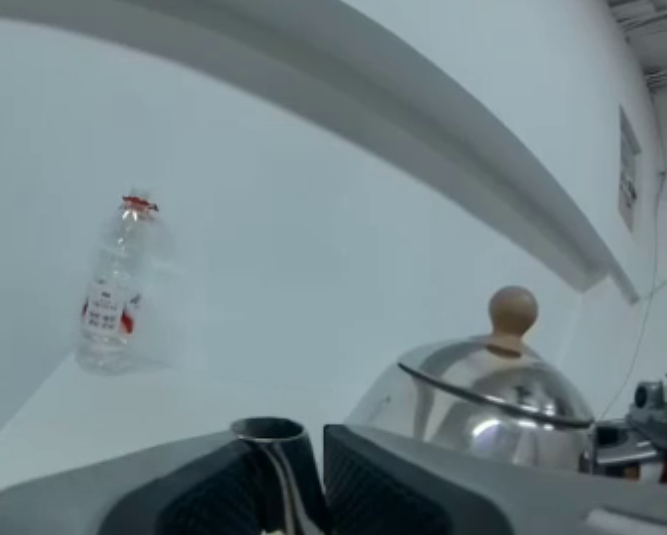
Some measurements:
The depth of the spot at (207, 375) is 534 mm.
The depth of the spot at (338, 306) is 653 mm.
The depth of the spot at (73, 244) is 406 mm.
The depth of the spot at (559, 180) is 794 mm.
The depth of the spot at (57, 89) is 363 mm.
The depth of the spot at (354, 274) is 664 mm.
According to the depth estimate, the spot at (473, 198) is 821 mm from the camera.
